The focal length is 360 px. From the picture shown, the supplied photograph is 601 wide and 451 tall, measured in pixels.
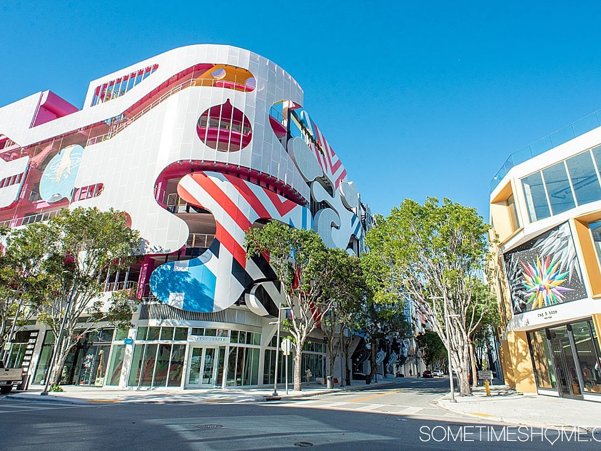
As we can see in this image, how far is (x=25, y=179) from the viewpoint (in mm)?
40786

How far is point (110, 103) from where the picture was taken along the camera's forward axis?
126ft

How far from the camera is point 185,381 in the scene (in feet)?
83.3

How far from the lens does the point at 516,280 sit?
22796 mm

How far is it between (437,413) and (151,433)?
34.9ft

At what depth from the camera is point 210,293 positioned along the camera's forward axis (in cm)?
2653

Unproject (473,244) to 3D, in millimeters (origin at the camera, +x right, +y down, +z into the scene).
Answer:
(10170, 1103, 21013)

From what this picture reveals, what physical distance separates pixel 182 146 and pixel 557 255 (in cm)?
2744

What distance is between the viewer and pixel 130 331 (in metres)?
26.9

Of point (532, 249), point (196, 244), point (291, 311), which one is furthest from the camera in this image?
point (196, 244)

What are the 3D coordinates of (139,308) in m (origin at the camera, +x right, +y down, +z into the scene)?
(-11.99, 6.19, 27.28)

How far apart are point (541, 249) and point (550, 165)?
484 cm

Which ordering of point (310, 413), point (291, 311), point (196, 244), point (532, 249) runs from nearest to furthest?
point (310, 413), point (532, 249), point (291, 311), point (196, 244)

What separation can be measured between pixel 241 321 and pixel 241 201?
380 inches

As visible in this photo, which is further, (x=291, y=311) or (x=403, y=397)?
(x=291, y=311)

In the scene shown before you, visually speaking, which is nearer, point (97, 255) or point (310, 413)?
point (310, 413)

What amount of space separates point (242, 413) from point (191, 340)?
15174 millimetres

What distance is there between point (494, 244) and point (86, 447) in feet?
90.0

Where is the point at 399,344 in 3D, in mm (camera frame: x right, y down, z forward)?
(15474, 18688, 56310)

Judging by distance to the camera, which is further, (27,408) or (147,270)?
(147,270)

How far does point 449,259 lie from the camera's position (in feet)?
69.5

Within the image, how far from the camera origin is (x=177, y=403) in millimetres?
16852

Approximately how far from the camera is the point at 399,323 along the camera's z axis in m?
40.3
